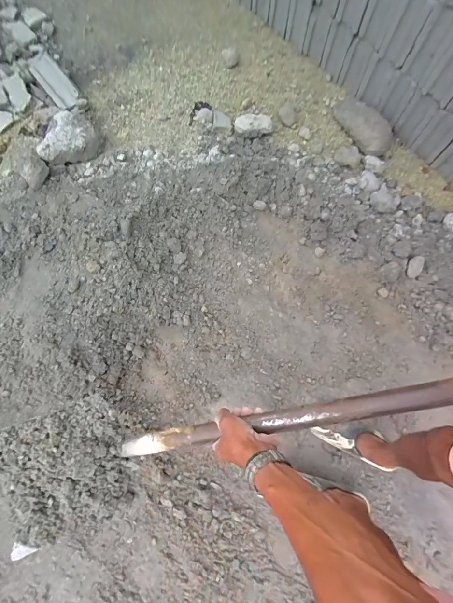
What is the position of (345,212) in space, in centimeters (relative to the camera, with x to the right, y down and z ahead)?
(40.8, -30.5, 115.9)

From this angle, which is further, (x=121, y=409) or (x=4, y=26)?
(x=4, y=26)

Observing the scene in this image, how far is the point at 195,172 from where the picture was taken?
1.215 meters

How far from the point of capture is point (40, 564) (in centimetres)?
94.4

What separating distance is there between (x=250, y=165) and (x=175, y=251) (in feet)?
1.367

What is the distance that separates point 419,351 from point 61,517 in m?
1.060

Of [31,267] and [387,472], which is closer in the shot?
[387,472]

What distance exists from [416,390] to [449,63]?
1076 mm

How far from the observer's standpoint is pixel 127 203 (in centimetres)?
120.8

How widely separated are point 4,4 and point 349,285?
1833mm

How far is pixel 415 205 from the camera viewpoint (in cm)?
123.0

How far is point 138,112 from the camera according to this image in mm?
1318

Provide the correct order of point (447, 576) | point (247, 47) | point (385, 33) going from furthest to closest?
point (247, 47), point (385, 33), point (447, 576)

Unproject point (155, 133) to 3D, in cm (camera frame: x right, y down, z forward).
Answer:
(-26.9, -63.5, 127.7)

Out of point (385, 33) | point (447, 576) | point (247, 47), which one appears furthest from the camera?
point (247, 47)

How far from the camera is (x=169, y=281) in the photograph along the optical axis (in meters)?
1.084

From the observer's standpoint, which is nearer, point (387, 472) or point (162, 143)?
point (387, 472)

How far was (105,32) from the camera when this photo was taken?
140.9cm

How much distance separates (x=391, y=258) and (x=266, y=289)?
16.95 inches

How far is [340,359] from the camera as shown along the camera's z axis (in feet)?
3.578

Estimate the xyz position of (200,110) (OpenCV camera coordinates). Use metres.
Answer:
(-0.102, -0.739, 1.307)

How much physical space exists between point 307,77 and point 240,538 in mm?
1624

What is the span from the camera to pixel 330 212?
1.168 metres
